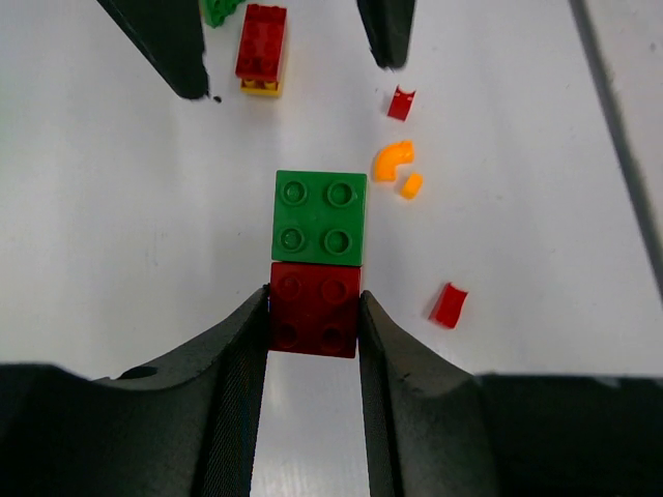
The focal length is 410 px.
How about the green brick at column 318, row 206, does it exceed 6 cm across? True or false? False
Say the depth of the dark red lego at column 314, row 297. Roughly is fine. 14 cm
